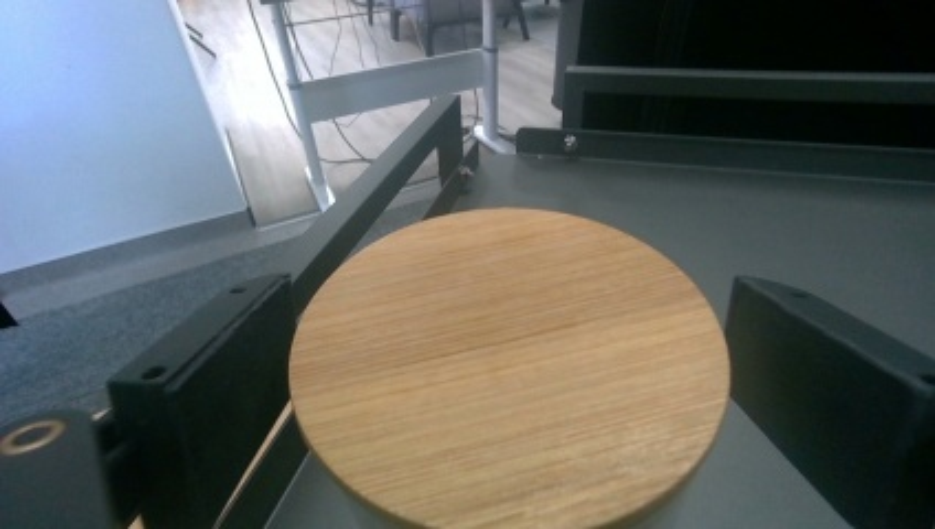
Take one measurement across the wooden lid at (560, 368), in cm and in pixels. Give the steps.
Physical size ~ 5.6 cm
Edges: (292, 368), (728, 368)
Size in pixels = 728 - 292 = 436 px
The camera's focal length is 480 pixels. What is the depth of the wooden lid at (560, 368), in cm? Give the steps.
Distance = focal length * physical size / size in pixels = 480 * 5.6 / 436 = 6.2 cm
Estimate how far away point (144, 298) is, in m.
1.340
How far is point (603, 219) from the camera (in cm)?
25.5
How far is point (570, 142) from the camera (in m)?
0.305
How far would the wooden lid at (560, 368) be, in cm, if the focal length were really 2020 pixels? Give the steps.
Distance = focal length * physical size / size in pixels = 2020 * 5.6 / 436 = 25.9 cm
